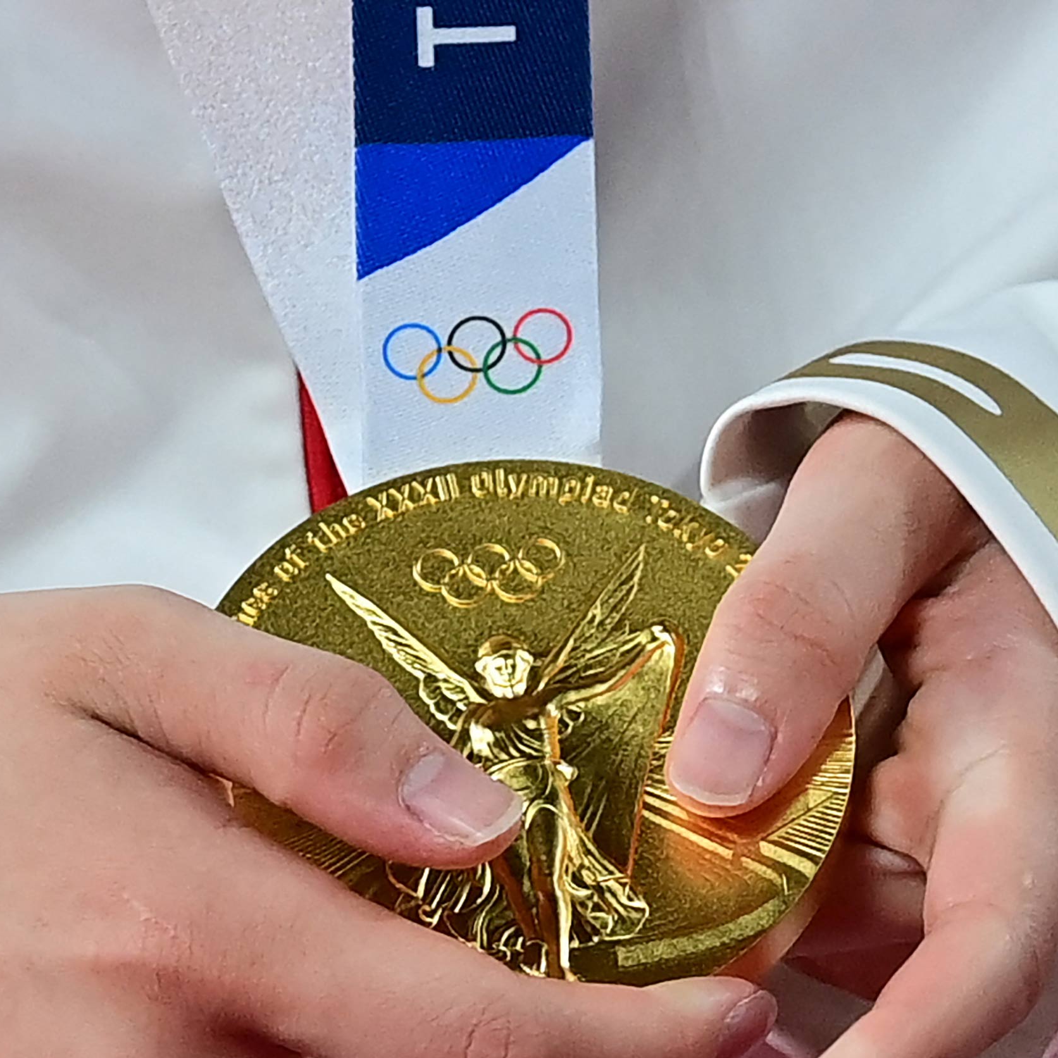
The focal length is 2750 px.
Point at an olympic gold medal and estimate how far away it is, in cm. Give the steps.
Location: (554, 714)
Opposite edges: (377, 488), (753, 970)
Size in the image = √((753 − 377)² + (970 − 488)²) = 611 px
Actual size ≈ 8.2 cm
Distance from the camera = focal length × actual size ÷ size in the image = 2750 × 8.2 ÷ 611 = 36.9 cm
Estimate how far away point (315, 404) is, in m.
0.408
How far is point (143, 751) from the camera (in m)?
0.348
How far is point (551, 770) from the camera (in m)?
0.362
